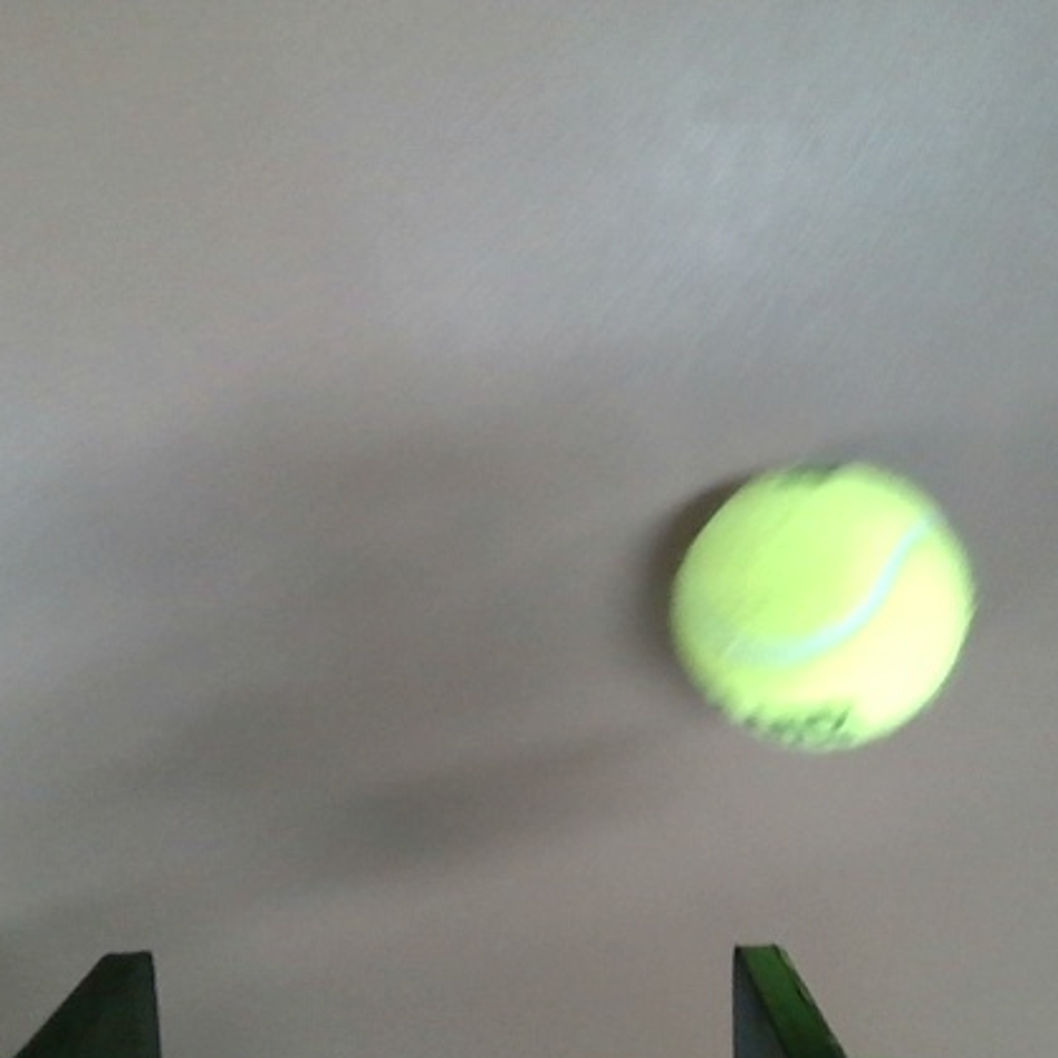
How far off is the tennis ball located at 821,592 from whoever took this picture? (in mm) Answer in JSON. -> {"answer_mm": 220}
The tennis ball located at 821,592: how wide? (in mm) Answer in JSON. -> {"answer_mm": 67}
